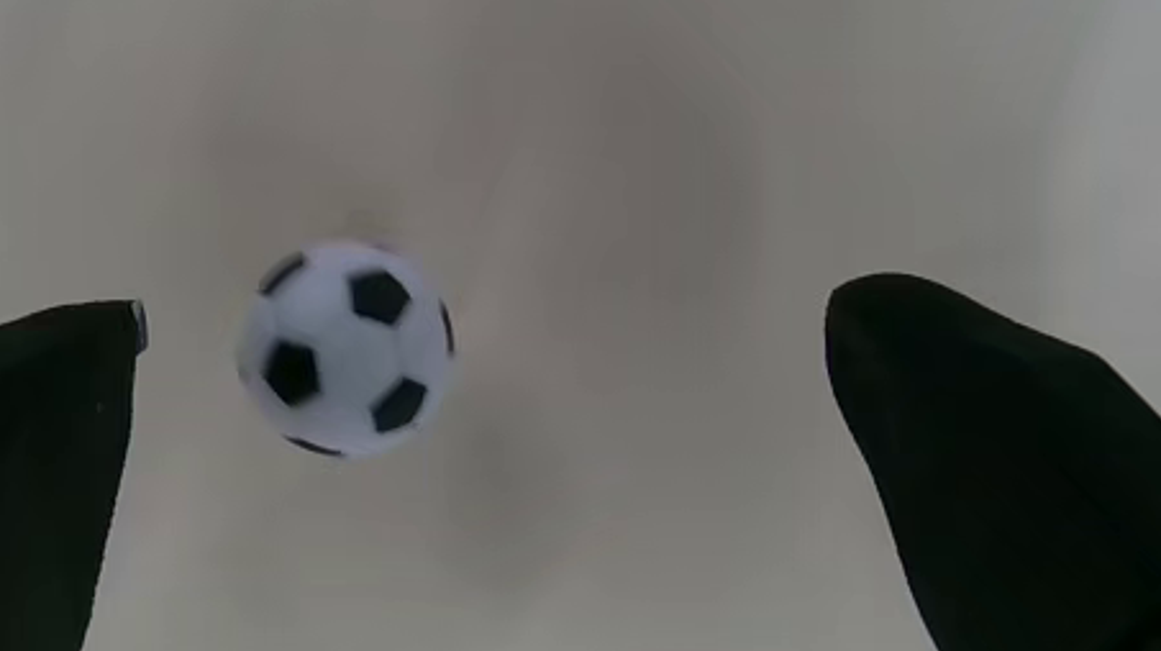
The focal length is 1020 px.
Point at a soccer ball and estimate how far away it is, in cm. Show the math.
Location: (347, 337)
Endpoints: (247, 325), (446, 375)
Apparent span = √((446 − 247)² + (375 − 325)²) = 205 px
True span ≈ 2.1 cm
Depth = focal length × true span ÷ apparent span = 1020 × 2.1 ÷ 205 = 10.4 cm
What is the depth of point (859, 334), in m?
0.094
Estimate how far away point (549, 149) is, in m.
0.123
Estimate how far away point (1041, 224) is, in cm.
11.9
